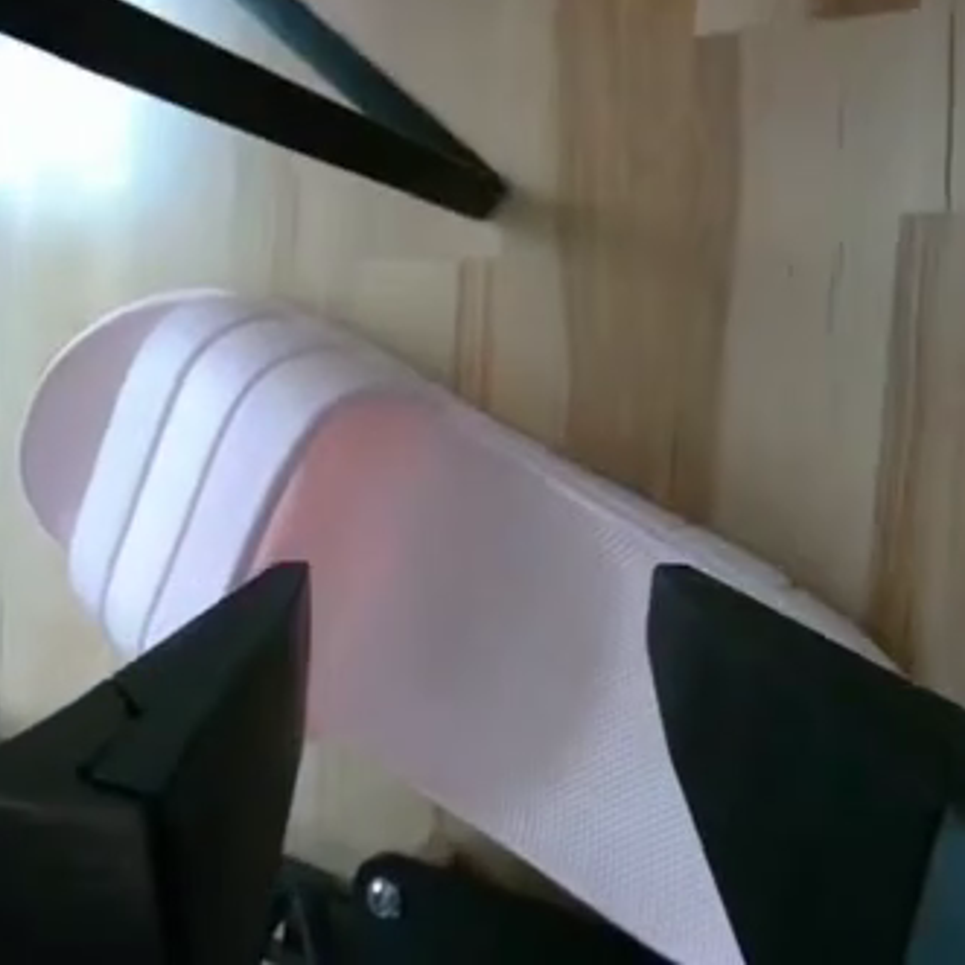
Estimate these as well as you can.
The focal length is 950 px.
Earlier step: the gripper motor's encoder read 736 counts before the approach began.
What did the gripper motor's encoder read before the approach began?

The encoder read 736 counts.

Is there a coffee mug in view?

No, there isn't one.

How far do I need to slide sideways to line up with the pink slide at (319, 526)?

left by 30 millimeters

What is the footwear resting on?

A wooden floor.

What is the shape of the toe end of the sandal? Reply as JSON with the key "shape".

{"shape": "rounded"}

